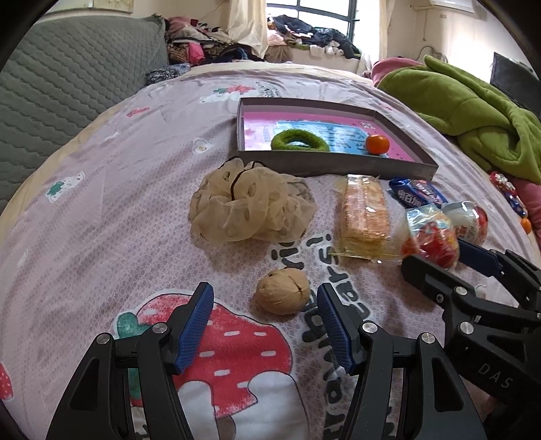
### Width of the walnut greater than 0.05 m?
No

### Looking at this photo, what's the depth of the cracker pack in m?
0.156

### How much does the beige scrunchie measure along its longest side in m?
0.094

